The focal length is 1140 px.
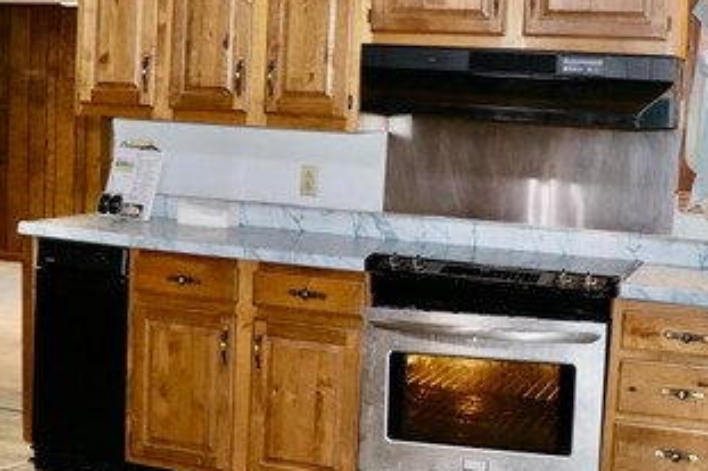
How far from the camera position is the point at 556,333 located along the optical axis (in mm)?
3461

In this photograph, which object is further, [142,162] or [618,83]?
[142,162]

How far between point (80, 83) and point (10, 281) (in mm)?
4698

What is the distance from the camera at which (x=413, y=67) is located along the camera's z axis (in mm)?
3828

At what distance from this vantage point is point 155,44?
4.21 metres

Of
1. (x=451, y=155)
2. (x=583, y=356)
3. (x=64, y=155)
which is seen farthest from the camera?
(x=64, y=155)

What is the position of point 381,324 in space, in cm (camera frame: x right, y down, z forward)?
(9, 28, 365)

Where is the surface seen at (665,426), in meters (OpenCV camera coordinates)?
(0.95, 0.58, 3.45)

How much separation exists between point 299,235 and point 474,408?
1.03 metres

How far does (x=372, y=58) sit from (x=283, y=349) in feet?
3.38

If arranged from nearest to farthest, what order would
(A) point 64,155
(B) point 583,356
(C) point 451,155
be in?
(B) point 583,356
(C) point 451,155
(A) point 64,155

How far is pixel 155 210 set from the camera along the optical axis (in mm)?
4646

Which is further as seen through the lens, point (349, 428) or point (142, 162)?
point (142, 162)

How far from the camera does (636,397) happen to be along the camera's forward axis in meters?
3.47

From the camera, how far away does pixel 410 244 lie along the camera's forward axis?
4175mm

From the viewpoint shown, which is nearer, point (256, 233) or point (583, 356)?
point (583, 356)

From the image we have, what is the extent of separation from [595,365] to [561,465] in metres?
0.33

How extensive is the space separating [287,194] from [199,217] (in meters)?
0.35

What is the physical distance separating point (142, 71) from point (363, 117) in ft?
2.81

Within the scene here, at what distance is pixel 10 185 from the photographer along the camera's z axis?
386 inches

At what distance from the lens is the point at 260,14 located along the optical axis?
4.04 meters

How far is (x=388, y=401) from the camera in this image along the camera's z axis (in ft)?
12.0

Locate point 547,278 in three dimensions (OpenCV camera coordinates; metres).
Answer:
(0.60, 0.13, 3.50)
